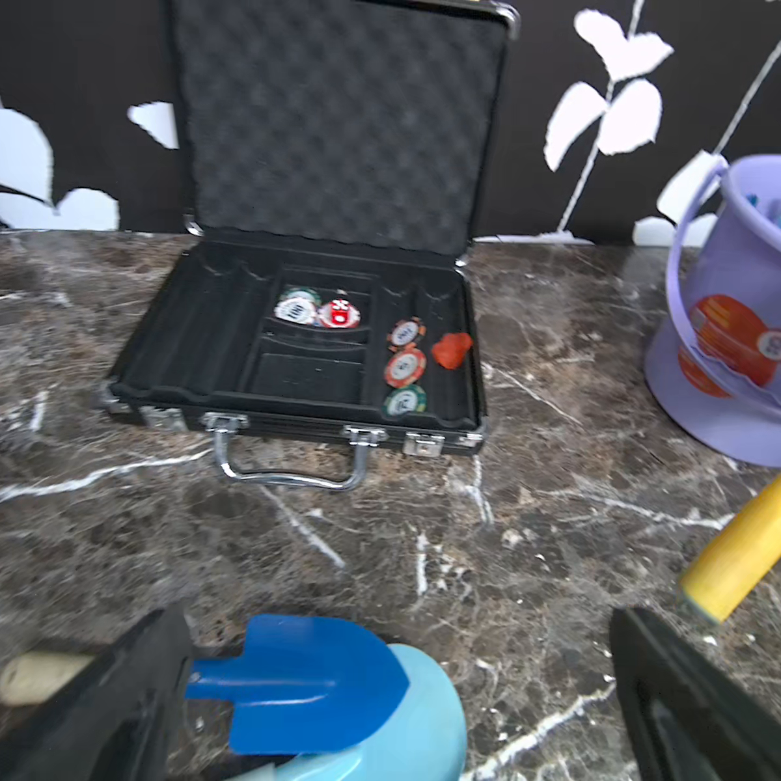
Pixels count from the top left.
To touch the light-blue shovel @ (425, 731), the robot must shift its gripper 2 cm to the right, 18 cm down and 7 cm forward.
The distance separating the blue shovel @ (310, 690) from the fingertips is 19 cm.
